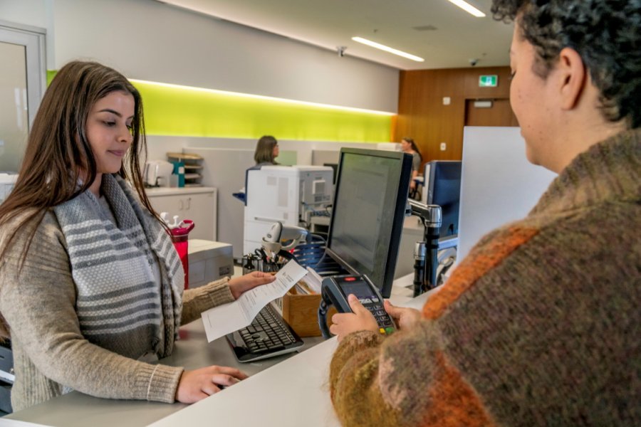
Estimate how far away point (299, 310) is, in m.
1.492
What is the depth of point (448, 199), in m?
2.645
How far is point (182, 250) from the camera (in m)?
1.960
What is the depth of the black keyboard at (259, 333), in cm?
141.3
